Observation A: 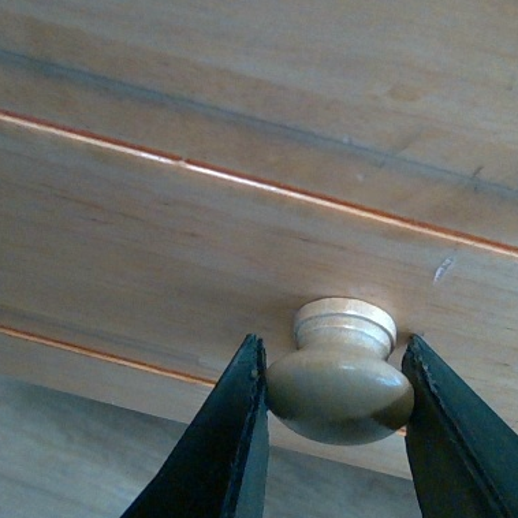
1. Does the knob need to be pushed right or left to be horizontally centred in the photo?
left
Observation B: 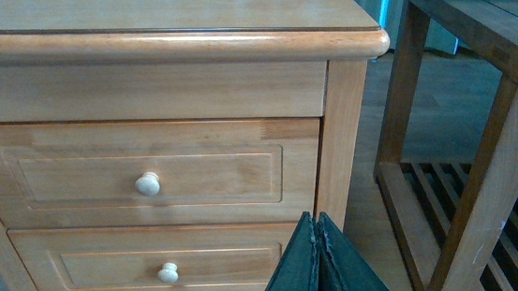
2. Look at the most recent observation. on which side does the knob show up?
left
